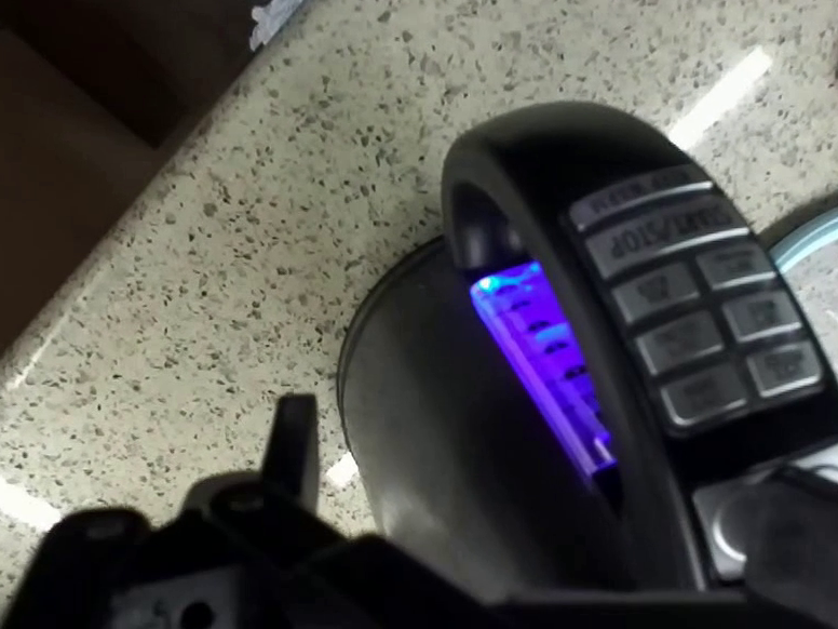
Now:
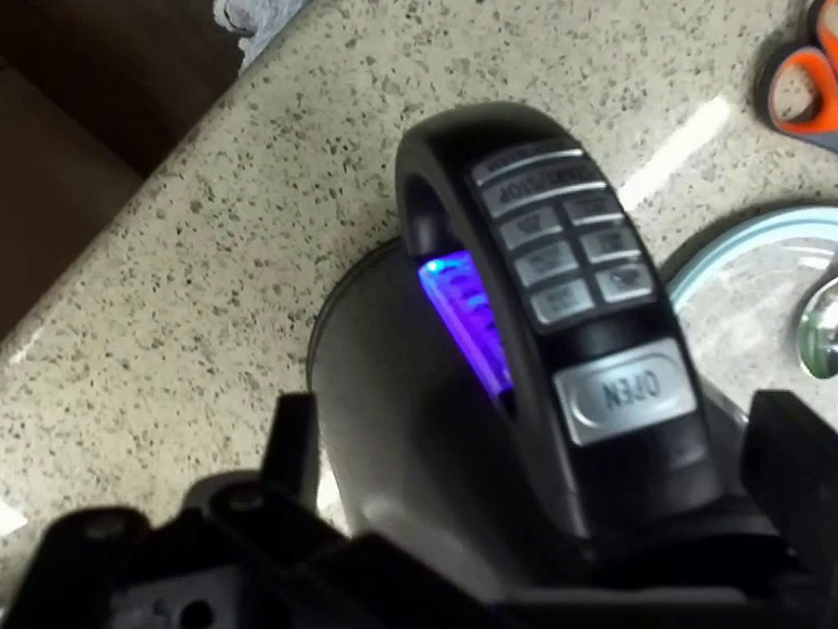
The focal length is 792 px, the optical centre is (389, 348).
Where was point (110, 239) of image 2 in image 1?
[114, 247]
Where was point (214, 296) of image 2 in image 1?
[232, 309]
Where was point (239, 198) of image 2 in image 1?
[258, 198]
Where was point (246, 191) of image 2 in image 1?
[266, 191]
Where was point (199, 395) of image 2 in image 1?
[218, 416]
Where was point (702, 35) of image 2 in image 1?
out of view
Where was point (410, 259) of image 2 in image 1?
[459, 273]
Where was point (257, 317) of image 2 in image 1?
[281, 330]
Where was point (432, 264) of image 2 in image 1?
[486, 281]
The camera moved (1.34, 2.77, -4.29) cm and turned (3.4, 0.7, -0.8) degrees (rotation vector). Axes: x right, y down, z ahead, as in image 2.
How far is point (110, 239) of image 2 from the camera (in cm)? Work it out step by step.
Match in image 1: (114, 247)
Lens distortion: small
With the camera's turn undone = (114, 247) rotated by (-3.4, -0.7, 0.8) degrees = (106, 290)
Parallax in y = 290 - 239 = 51 px
Pixels from centre = 290 - 348 = -58 px
Depth = (focal length * move down - pixels from centre * move ahead) / parallax = (792 * 2.77 - (-58) * (-4.29)) / 51 = (2193.84 - 248.82) / 51 = 1945.02 / 51 = 38.1 cm
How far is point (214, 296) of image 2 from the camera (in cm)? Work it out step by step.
Match in image 1: (232, 309)
Lens distortion: small
With the camera's turn undone = (232, 309) rotated by (-3.4, -0.7, 0.8) degrees = (222, 354)
Parallax in y = 354 - 296 = 58 px
Pixels from centre = 354 - 348 = 6 px
Depth = (focal length * move down - pixels from centre * move ahead) / parallax = (792 * 2.77 - 6 * (-4.29)) / 58 = (2193.84 - (-25.74)) / 58 = 2219.58 / 58 = 38.3 cm
